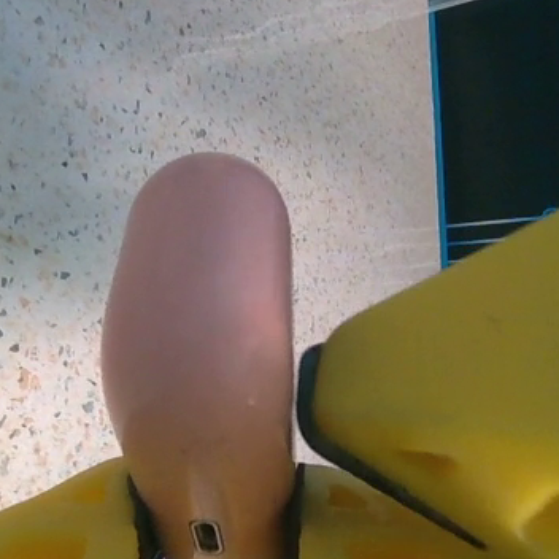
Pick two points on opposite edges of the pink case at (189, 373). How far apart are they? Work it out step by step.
Real span ~ 2.1 cm
Edge pixels: (102, 373), (292, 373)
Span in pixels = 292 - 102 = 190 px
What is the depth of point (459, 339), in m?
0.056
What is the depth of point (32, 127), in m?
0.170
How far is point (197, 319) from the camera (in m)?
0.062
